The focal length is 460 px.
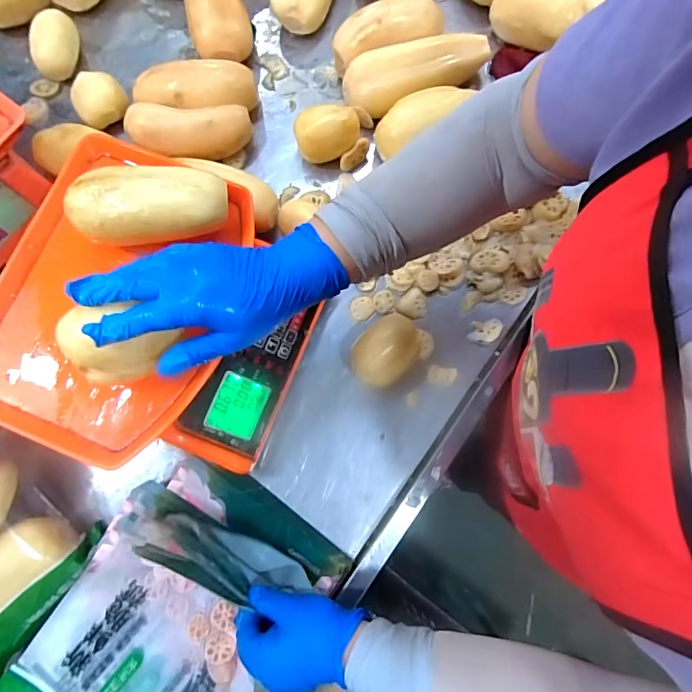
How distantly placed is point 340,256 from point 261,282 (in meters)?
0.063

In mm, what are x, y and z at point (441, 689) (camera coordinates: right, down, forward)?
(69, 248, 340)

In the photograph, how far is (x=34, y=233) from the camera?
1.444 feet

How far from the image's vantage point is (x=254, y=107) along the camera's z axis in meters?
0.570

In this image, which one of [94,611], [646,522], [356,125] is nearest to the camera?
[646,522]

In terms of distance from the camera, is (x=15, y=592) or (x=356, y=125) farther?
(x=356, y=125)

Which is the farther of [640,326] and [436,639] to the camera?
[436,639]

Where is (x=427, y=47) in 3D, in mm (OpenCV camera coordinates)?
(98, -362, 541)

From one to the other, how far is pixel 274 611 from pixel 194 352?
0.811 feet

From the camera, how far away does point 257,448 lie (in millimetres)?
494

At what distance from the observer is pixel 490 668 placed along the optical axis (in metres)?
0.341

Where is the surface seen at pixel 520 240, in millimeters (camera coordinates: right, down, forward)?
(211, -129, 549)

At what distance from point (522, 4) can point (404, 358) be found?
1.509 ft

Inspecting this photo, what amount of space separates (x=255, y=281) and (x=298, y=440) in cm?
25.3

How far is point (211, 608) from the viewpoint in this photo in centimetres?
47.4

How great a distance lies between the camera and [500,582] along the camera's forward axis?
4.321 feet

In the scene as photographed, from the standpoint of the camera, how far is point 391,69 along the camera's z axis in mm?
539

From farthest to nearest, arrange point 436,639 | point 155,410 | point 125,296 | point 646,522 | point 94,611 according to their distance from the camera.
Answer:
1. point 94,611
2. point 155,410
3. point 436,639
4. point 125,296
5. point 646,522

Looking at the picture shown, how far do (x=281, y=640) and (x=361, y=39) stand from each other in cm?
65.1

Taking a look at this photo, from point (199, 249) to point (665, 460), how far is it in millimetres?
326

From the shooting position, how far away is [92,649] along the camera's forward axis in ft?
1.520

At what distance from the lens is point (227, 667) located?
0.459 m

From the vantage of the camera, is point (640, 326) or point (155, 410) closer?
point (640, 326)
